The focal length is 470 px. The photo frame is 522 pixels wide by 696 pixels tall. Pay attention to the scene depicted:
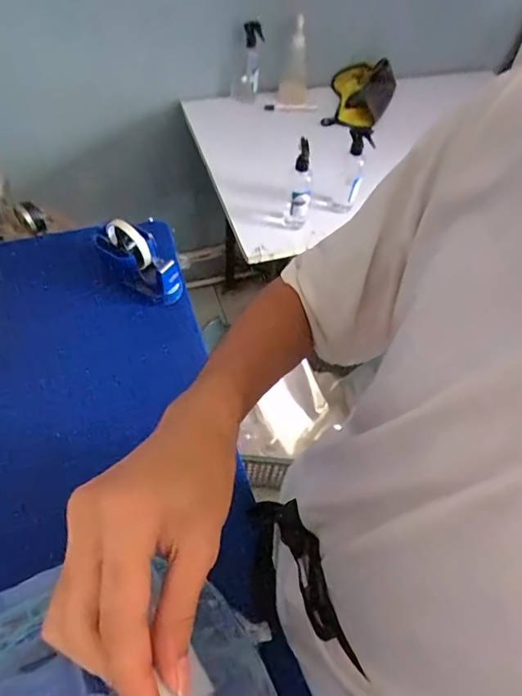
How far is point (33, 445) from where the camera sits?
30.80 inches

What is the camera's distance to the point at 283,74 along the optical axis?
125.3 centimetres

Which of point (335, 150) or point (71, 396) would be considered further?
point (335, 150)

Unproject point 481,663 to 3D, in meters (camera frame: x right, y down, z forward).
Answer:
(0.108, 0.155, 0.232)

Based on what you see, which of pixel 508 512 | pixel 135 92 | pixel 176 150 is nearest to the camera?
pixel 508 512

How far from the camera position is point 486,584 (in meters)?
0.225

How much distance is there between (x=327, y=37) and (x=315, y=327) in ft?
3.825

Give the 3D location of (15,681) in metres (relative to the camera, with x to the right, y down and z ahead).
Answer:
(-0.124, 0.168, 0.238)

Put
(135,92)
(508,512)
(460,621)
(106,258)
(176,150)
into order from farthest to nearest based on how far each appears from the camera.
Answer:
(176,150) > (135,92) > (106,258) > (460,621) > (508,512)

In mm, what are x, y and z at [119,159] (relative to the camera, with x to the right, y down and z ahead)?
(-380, -505, 1263)

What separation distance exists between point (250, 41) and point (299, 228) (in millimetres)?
563

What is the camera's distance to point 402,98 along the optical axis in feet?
4.482

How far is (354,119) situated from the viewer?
4.259ft

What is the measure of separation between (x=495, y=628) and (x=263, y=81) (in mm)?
1324

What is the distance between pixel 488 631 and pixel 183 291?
0.639 meters

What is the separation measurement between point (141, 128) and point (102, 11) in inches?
24.26

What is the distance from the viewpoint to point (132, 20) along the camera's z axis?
0.758m

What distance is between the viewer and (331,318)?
1.331 ft

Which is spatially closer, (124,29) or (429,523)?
(429,523)

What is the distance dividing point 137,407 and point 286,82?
94.3 centimetres

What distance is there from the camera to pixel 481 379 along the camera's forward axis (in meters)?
0.222

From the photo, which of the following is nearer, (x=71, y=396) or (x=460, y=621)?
(x=460, y=621)

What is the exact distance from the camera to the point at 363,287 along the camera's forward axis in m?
0.362
